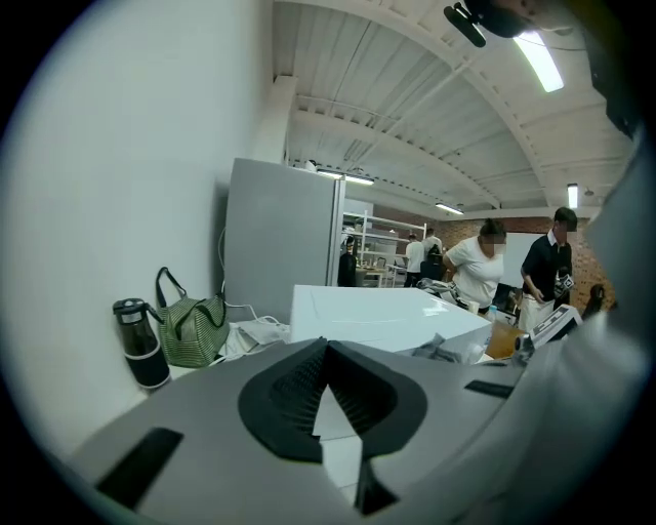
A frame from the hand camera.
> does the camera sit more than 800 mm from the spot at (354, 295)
No.
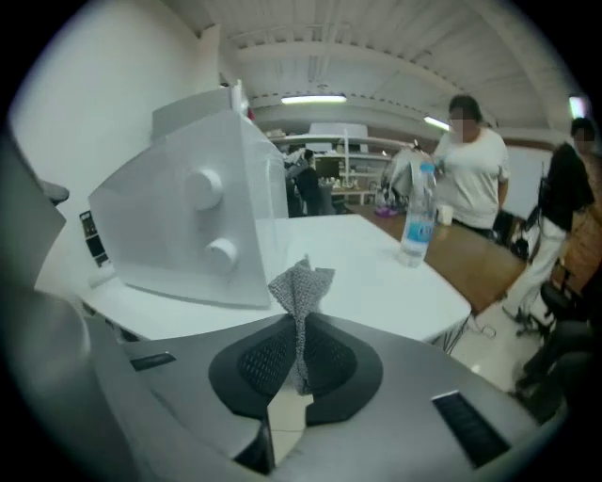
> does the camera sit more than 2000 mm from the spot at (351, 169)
Yes.
